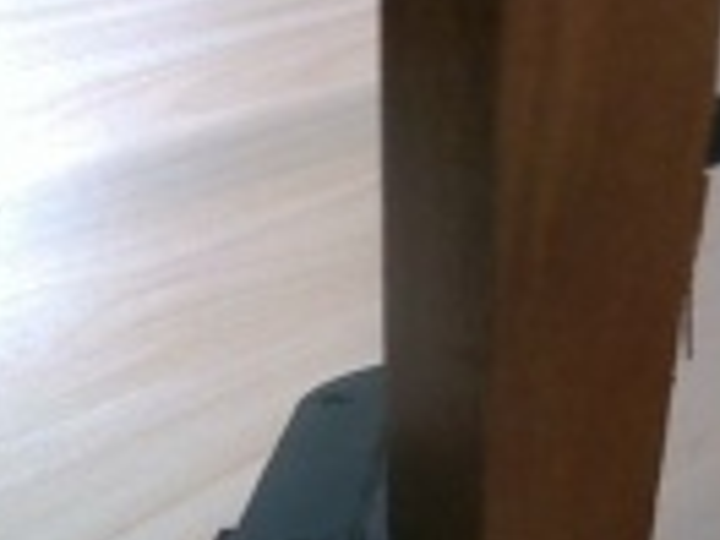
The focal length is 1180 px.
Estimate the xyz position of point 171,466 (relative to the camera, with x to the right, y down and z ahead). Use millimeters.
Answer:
(-36, 39, 233)

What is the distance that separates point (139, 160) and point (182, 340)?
7.0 centimetres

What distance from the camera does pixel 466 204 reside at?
51 millimetres

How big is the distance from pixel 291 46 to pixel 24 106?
0.088 meters

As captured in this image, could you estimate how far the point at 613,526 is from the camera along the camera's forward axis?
62mm

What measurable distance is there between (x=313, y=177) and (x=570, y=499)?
10.42 inches

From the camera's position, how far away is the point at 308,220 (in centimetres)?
30.5

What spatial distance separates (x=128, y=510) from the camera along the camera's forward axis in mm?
223

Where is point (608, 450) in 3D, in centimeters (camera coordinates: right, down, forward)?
(1.3, 0.9, 6.0)

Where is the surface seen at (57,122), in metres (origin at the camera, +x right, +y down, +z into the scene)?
(-0.077, -0.037, 0.324)

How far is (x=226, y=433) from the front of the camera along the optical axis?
0.242m

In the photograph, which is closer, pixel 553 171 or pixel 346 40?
pixel 553 171

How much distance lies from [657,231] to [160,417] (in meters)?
0.199

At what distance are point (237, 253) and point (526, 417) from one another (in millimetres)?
238

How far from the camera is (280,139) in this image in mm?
335

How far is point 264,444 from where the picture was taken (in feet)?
0.791

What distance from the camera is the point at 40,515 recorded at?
0.220m

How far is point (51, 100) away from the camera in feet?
1.087
